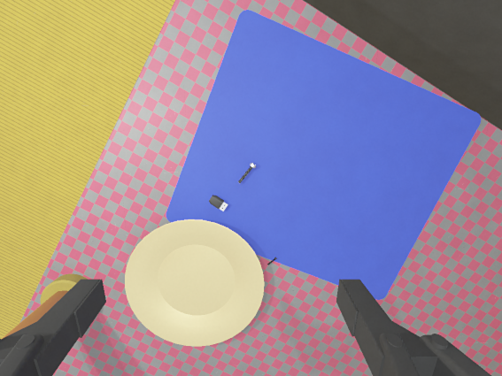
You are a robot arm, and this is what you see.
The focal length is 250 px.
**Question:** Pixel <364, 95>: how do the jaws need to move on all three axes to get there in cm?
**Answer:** Right by 20.2 centimetres, up by 9.0 centimetres, forward by 32.1 centimetres.

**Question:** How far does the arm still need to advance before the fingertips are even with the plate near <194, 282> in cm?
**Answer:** Approx. 27.7 centimetres.

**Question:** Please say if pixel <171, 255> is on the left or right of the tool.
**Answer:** Left.

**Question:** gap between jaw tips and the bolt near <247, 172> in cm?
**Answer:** Approx. 30.0 centimetres.

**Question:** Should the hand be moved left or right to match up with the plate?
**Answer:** Left.

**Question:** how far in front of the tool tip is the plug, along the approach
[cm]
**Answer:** Approx. 28.9 centimetres.

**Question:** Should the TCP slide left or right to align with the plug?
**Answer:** Left.

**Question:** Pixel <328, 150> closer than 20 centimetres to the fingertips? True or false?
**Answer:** False.

